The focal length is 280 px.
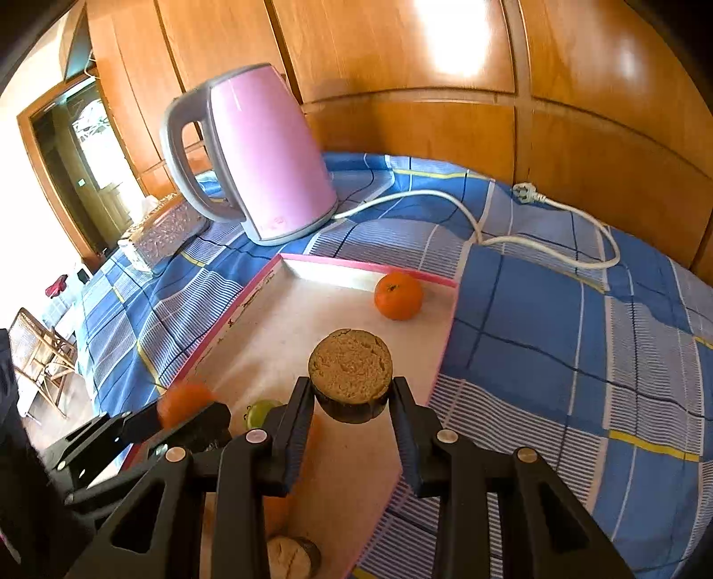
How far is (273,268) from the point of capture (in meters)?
0.274

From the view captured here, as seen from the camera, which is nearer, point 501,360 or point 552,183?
point 501,360

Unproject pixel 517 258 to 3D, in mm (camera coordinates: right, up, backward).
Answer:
(164, 51, -232)

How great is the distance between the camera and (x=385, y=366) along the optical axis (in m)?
0.105

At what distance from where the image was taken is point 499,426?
0.504 feet

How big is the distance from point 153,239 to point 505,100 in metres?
0.596

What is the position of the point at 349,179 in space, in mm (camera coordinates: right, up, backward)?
(-2, 226, -432)

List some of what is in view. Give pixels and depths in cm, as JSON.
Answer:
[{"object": "tray", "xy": [370, 267], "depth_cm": 23.5}]

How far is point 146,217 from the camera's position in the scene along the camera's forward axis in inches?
14.86

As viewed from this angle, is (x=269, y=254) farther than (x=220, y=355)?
Yes

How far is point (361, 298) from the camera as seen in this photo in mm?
247

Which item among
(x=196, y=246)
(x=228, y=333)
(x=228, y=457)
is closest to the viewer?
(x=228, y=457)

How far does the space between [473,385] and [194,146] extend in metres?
0.875

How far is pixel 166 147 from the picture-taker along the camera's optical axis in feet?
0.675

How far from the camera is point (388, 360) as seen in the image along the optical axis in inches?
4.18

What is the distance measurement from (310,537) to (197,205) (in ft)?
1.090

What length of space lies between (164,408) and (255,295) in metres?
0.150

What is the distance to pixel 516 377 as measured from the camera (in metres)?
0.173
